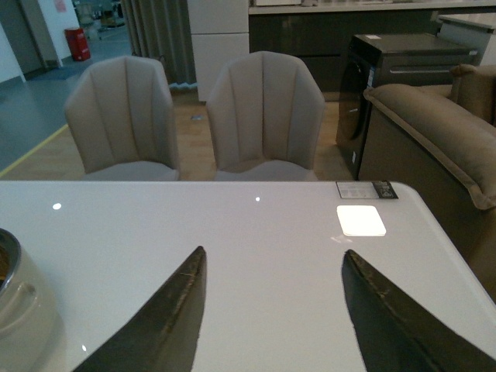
the pot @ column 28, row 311 offset from the fingertips along pointing direction: 168 millimetres
in-plane offset from the tool axis to the pot: left 273 millimetres, down 242 millimetres
